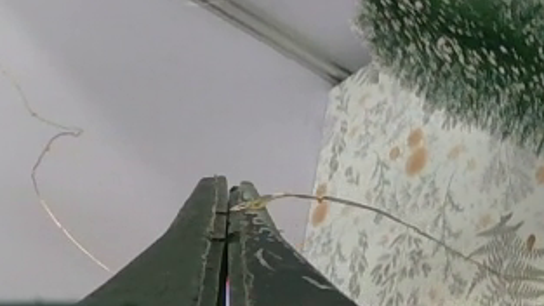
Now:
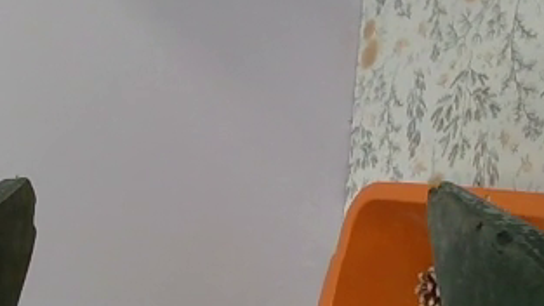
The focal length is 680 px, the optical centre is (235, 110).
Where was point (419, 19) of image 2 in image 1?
[366, 187]
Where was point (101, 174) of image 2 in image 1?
[71, 290]
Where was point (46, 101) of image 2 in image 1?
[31, 215]
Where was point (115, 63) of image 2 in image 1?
[97, 190]
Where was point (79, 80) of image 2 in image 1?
[63, 201]
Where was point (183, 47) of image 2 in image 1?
[158, 185]
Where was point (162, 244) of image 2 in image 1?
out of view
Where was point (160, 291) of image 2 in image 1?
out of view
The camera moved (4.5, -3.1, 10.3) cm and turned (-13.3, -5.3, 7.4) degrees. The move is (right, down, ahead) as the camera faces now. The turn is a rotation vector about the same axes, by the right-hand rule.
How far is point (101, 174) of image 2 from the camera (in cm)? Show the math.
Match in image 1: (71, 290)
Lens distortion: small
Without the rotation = (71, 290) rotated by (13.3, 5.3, -7.4) degrees = (154, 141)
Shift in x = 154 - 101 = 53 px
Pixels from centre = 154 - 235 = -81 px
Depth = (focal length · move right - pixels from centre · move ahead) / shift = (680 · 4.5 - (-81) · 10.3) / 53 = (3060 - (-834.3)) / 53 = 3894.3 / 53 = 73.5 cm
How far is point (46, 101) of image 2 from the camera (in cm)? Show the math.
Match in image 1: (31, 215)
Lens distortion: small
Without the rotation = (31, 215) rotated by (13.3, 5.3, -7.4) degrees = (105, 77)
Shift in x = 105 - 46 = 59 px
Pixels from centre = 105 - 235 = -130 px
Depth = (focal length · move right - pixels from centre · move ahead) / shift = (680 · 4.5 - (-130) · 10.3) / 59 = (3060 - (-1339)) / 59 = 4399 / 59 = 74.6 cm
